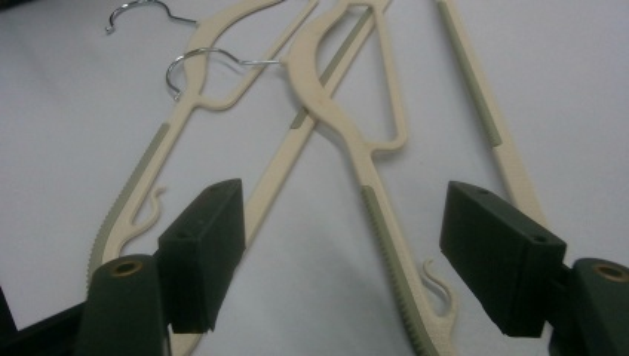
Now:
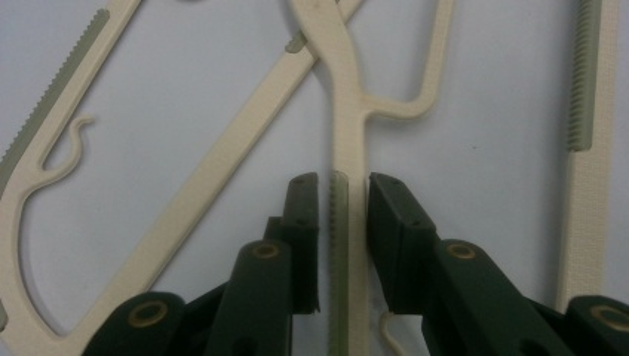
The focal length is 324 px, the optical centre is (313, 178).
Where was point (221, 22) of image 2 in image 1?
[244, 121]
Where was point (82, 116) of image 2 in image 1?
[157, 187]
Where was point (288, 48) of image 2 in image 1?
[292, 126]
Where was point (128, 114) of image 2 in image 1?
[189, 182]
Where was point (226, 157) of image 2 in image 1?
[263, 196]
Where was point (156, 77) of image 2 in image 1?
[206, 157]
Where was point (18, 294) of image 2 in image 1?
hidden
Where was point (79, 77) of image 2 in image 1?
[153, 164]
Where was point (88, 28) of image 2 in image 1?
[155, 136]
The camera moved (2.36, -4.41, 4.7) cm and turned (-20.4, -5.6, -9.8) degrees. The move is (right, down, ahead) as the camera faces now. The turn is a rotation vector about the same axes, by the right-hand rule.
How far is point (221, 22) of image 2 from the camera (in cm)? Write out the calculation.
Same point in image 1: (244, 121)
Lens distortion: small
With the camera's turn undone = (244, 121) rotated by (20.4, 5.6, 9.8) degrees = (292, -20)
Shift in x = 292 - 221 = 71 px
Pixels from centre = 292 - 313 = -21 px
Depth = (focal length * move right - pixels from centre * move ahead) / shift = (324 * 2.36 - (-21) * 4.7) / 71 = (764.64 - (-98.7)) / 71 = 863.34 / 71 = 12.2 cm
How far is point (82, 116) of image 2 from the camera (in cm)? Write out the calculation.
Same point in image 1: (157, 187)
Lens distortion: small
With the camera's turn undone = (157, 187) rotated by (20.4, 5.6, 9.8) degrees = (196, 45)
Shift in x = 196 - 82 = 114 px
Pixels from centre = 196 - 313 = -117 px
Depth = (focal length * move right - pixels from centre * move ahead) / shift = (324 * 2.36 - (-117) * 4.7) / 114 = (764.64 - (-549.9)) / 114 = 1314.54 / 114 = 11.5 cm
